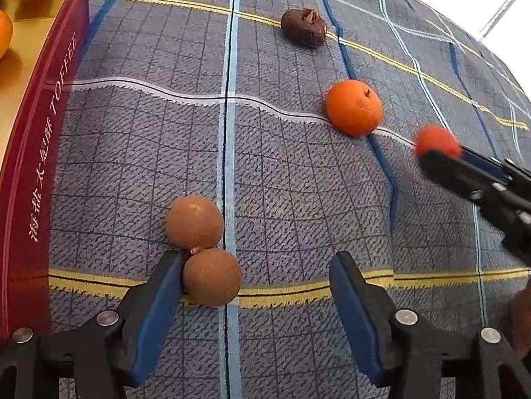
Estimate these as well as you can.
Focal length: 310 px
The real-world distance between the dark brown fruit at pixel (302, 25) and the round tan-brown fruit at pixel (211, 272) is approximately 7.8 in.
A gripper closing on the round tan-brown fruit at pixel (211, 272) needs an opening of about 0.9 in.
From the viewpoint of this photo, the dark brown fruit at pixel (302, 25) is 8.6 in away.
